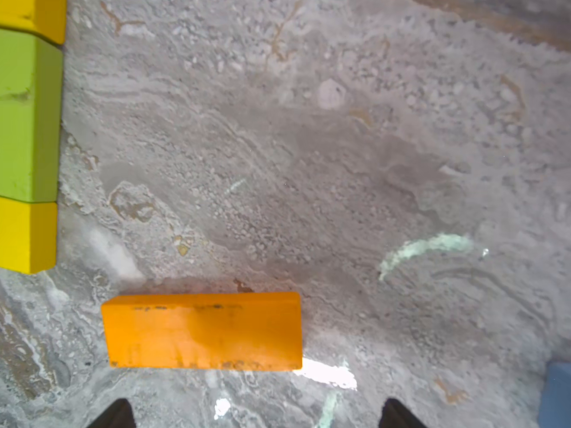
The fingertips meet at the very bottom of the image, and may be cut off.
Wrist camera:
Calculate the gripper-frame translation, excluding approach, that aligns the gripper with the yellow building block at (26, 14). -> 85mm to the left and 113mm up
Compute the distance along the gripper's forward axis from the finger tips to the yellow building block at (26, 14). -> 69mm
